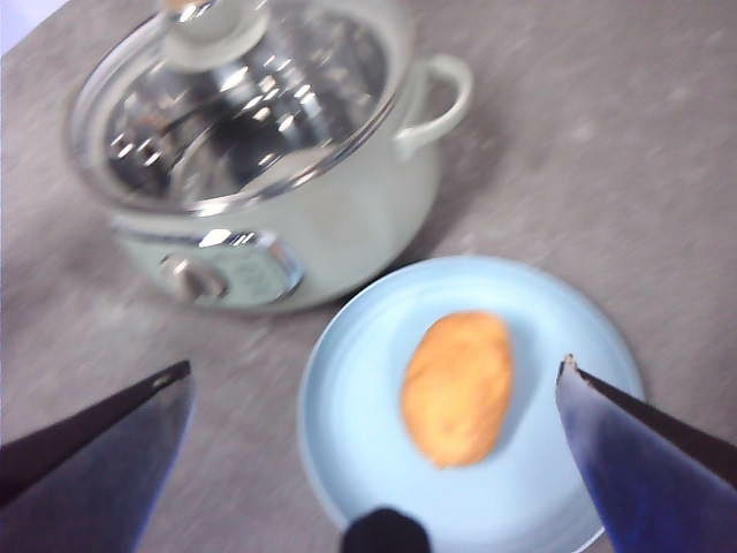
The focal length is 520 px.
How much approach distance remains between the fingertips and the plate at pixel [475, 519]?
about 11.1 centimetres
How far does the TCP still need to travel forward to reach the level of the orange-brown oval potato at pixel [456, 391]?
about 12.4 centimetres
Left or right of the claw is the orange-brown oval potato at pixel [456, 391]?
right
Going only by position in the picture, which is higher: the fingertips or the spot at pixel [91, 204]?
the spot at pixel [91, 204]
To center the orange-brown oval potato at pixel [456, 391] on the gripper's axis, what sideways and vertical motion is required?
right by 4.3 centimetres, down by 8.8 centimetres
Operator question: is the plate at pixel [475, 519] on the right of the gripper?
yep
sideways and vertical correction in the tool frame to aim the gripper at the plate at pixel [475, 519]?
right by 5.6 centimetres, down by 16.4 centimetres
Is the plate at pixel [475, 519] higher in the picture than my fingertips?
nope
